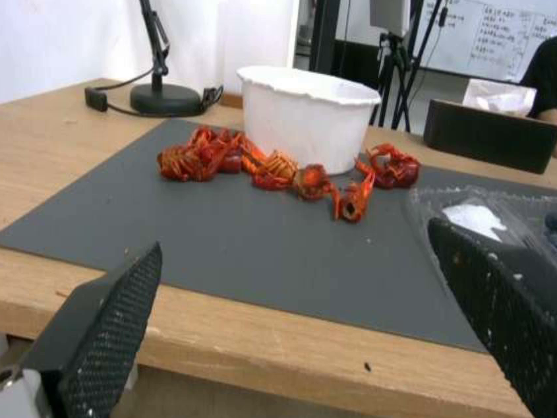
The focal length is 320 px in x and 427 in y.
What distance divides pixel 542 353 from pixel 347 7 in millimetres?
2623

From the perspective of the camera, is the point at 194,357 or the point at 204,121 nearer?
the point at 194,357

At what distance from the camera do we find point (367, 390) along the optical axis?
0.685 ft

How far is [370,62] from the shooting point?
2461 millimetres

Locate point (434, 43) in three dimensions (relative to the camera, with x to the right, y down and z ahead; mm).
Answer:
(1116, -890, 2351)

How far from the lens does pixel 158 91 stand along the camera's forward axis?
0.647 metres

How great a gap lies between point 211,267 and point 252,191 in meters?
0.141

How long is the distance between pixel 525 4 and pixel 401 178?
2546 mm

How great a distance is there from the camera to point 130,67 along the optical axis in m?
0.795

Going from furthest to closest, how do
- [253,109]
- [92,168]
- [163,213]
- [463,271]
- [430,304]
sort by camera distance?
1. [253,109]
2. [92,168]
3. [163,213]
4. [430,304]
5. [463,271]

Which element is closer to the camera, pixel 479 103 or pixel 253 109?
pixel 253 109

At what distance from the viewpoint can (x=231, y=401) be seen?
1.070 m

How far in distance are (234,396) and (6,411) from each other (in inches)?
44.32

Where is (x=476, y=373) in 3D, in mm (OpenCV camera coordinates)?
(137, 86, 227)

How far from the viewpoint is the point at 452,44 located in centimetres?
234.6

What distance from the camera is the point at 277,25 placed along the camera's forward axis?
0.705 meters

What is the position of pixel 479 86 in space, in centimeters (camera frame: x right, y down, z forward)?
(43.1, -19.7, 70.8)

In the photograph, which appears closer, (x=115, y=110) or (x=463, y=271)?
(x=463, y=271)

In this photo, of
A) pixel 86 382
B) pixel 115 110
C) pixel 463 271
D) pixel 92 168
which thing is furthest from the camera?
pixel 115 110

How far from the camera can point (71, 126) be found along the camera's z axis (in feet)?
1.629

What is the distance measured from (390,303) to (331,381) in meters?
0.090

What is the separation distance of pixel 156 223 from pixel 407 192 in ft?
1.141

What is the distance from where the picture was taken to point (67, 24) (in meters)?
0.767
